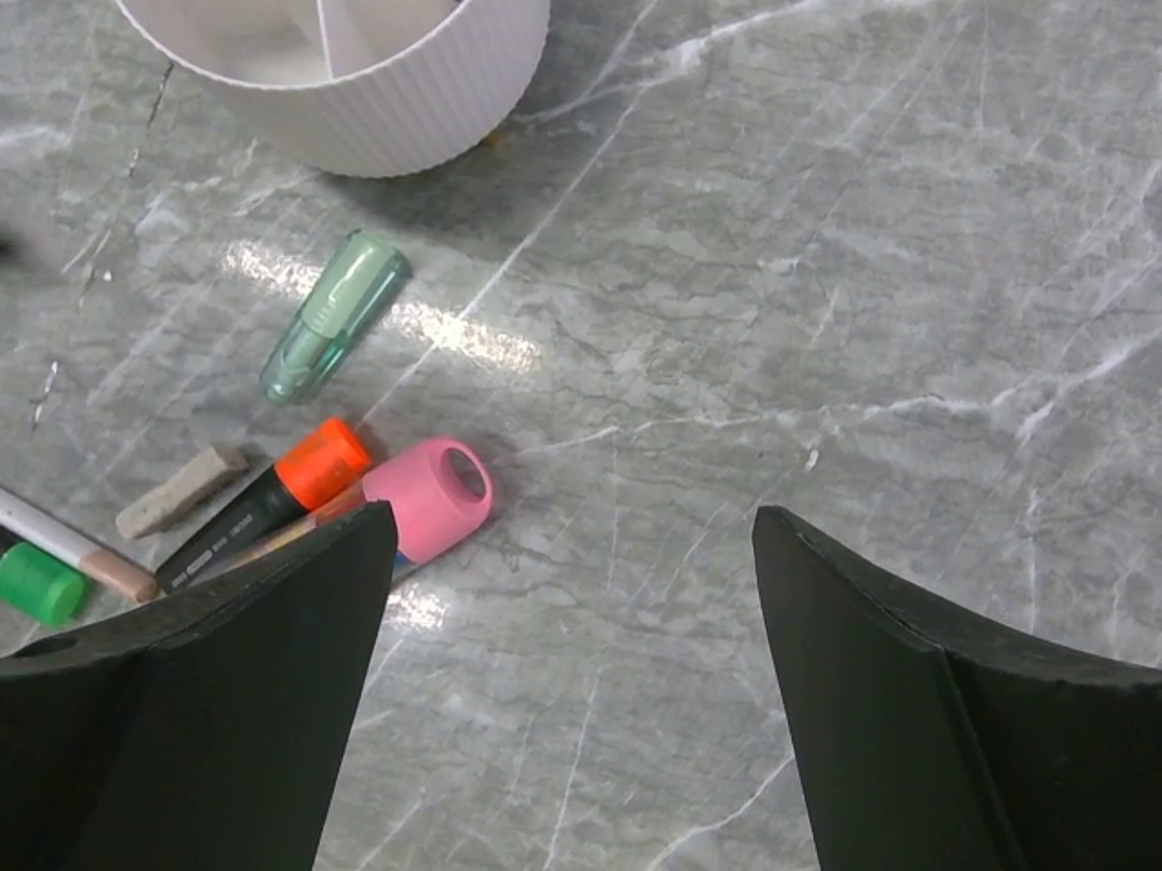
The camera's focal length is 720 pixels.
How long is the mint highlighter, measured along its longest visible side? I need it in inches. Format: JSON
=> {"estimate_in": 3}
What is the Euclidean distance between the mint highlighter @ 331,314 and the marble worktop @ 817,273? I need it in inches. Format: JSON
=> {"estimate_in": 8}
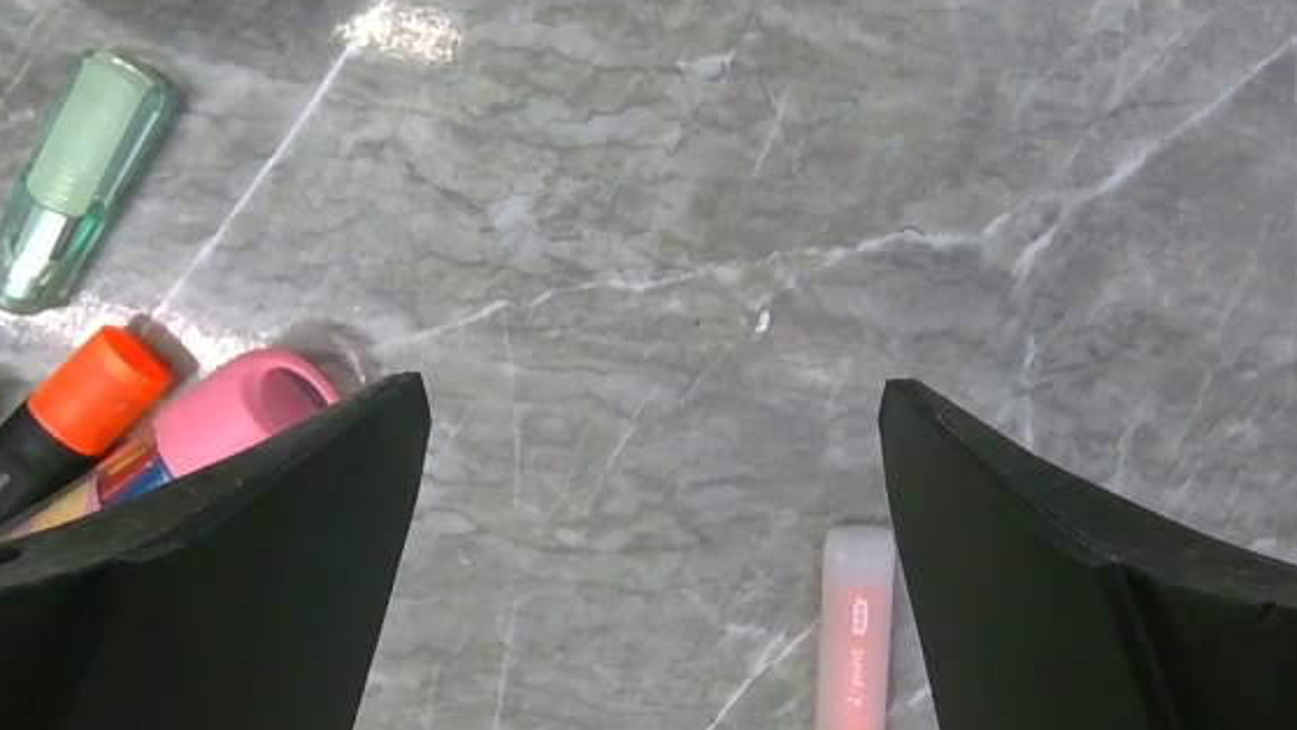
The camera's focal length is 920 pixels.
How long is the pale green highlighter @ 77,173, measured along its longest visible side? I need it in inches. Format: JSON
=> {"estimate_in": 3}
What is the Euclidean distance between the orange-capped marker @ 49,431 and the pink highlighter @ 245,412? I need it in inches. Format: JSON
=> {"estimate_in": 3}
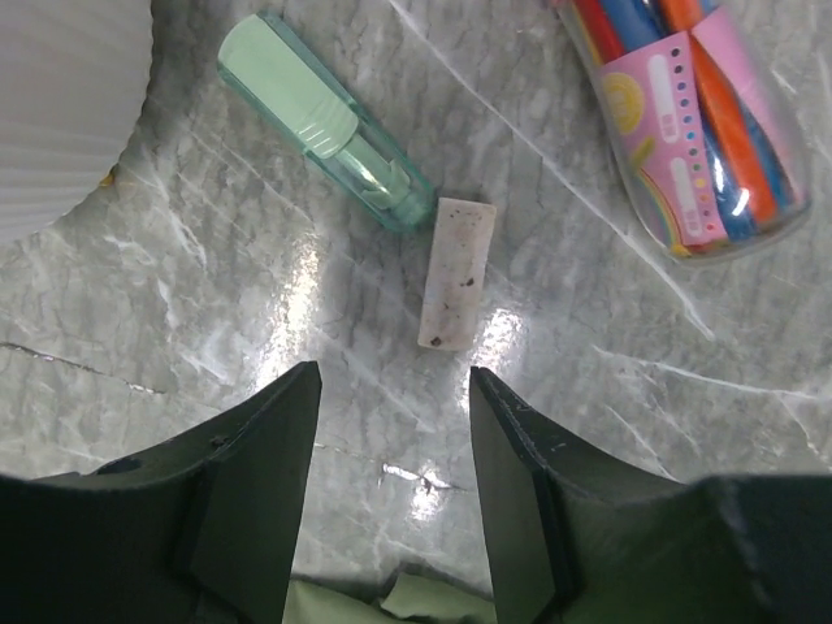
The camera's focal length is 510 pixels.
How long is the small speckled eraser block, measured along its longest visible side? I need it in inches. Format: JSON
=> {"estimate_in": 2}
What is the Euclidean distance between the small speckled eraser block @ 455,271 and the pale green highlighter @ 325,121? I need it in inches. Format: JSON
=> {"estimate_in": 3}
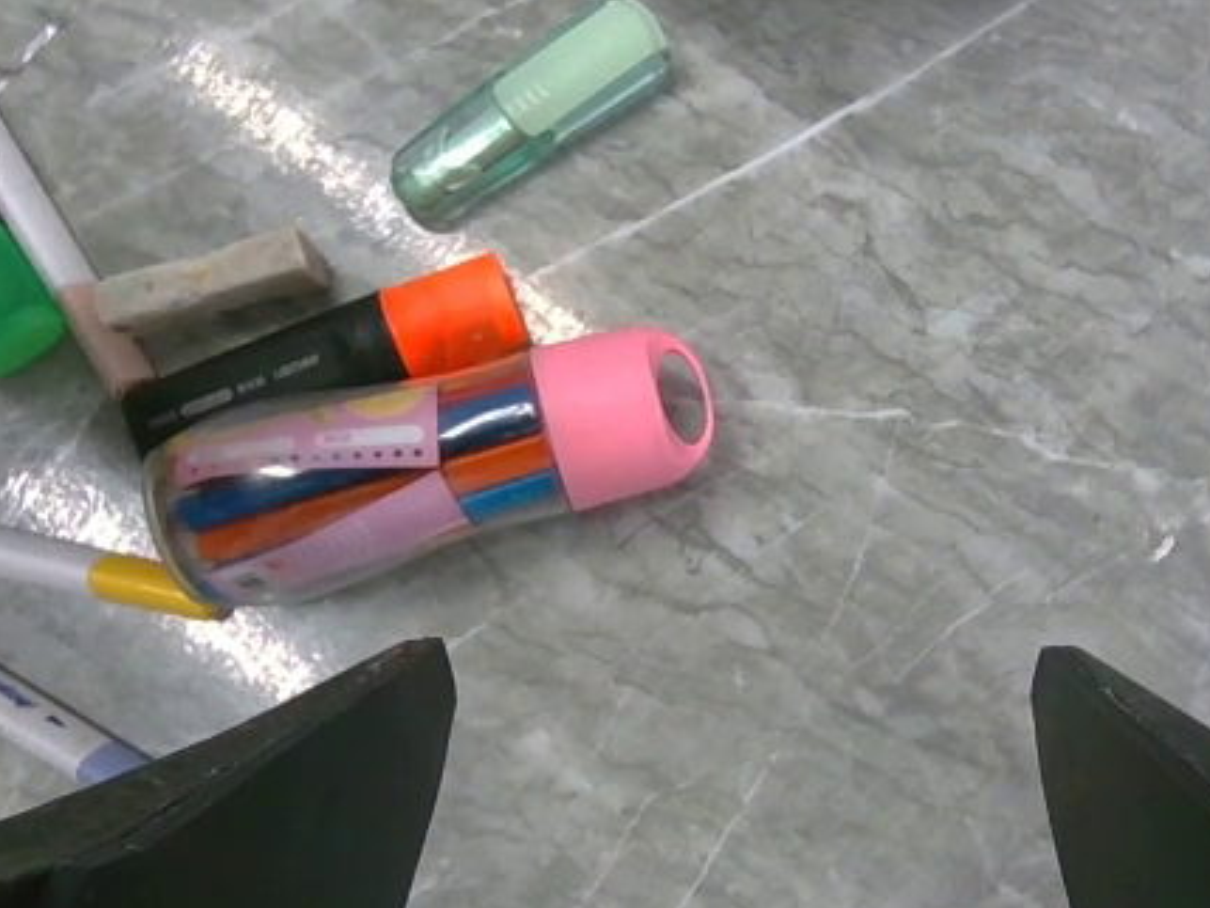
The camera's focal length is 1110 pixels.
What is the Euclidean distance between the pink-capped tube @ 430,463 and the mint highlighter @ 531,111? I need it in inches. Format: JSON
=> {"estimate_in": 4}
